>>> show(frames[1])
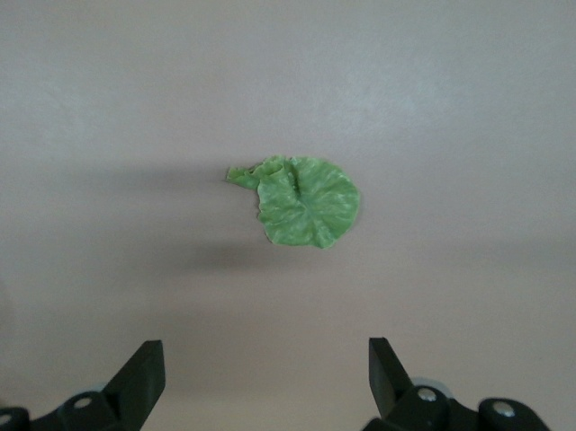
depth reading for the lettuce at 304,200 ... 40.9 centimetres
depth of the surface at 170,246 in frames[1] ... 43.0 centimetres
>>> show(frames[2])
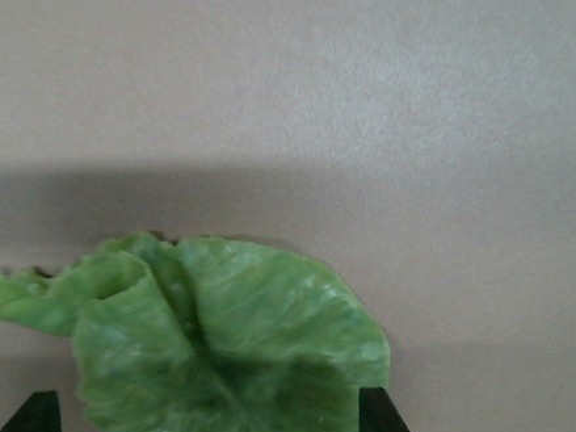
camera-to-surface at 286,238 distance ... 19.1 centimetres
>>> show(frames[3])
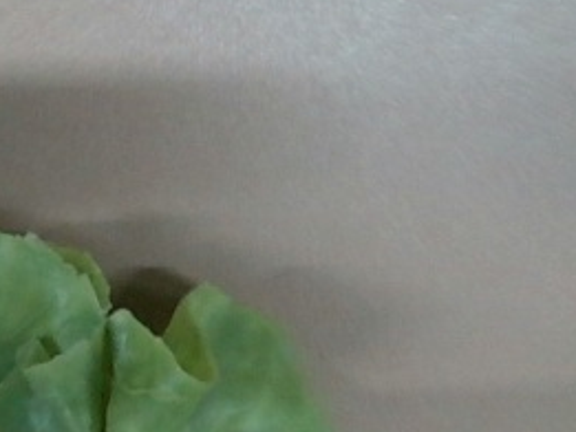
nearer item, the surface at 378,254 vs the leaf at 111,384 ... The leaf at 111,384
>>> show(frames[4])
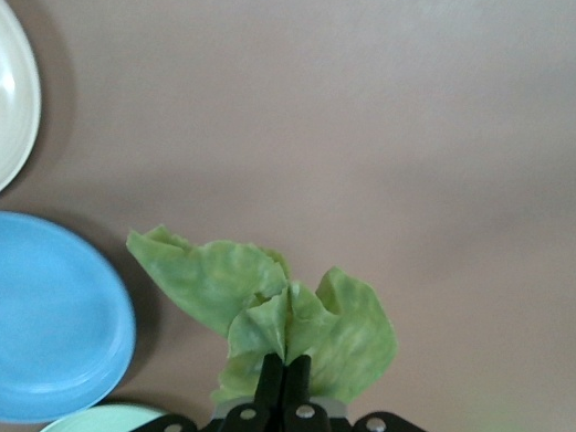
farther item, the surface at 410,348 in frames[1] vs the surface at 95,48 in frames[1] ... The surface at 410,348 in frames[1]
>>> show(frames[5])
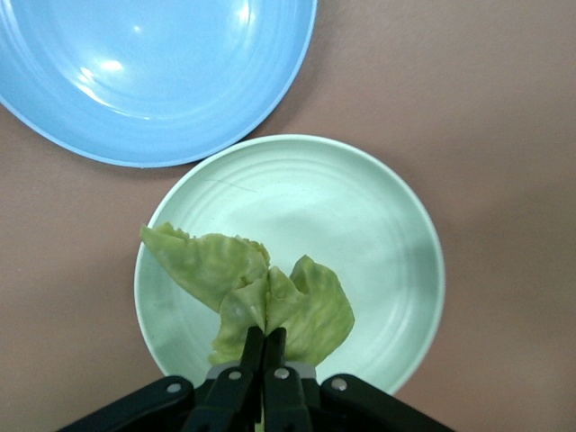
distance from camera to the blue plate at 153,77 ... 20.8 centimetres
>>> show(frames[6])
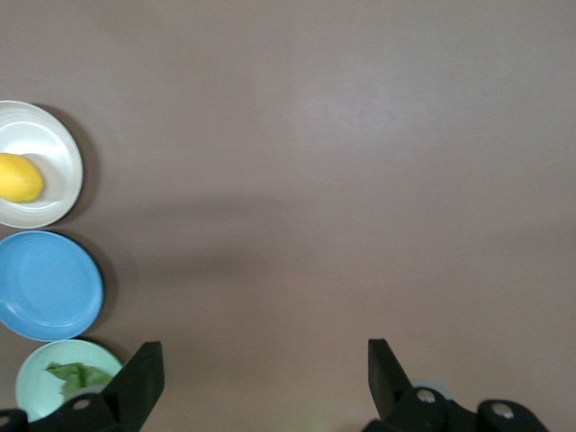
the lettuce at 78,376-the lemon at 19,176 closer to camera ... The lemon
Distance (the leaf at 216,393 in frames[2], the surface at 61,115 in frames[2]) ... 11.9 centimetres
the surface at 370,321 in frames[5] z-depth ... 23.6 centimetres
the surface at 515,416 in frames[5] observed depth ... 26.6 centimetres
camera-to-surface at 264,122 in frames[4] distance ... 34.8 centimetres
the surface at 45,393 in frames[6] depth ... 61.6 centimetres
